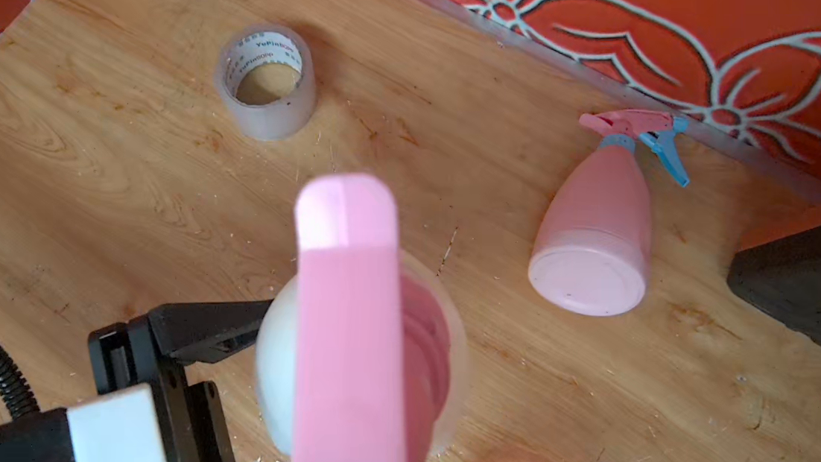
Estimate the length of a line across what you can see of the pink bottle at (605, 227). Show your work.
True size ≈ 19.7 cm
Edge pixels: (574, 312), (650, 109)
Apparent size = √((650 - 574)² + (312 - 109)²) = 217 px
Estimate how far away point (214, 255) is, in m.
0.470
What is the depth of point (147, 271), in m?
0.470
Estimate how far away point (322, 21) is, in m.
0.534
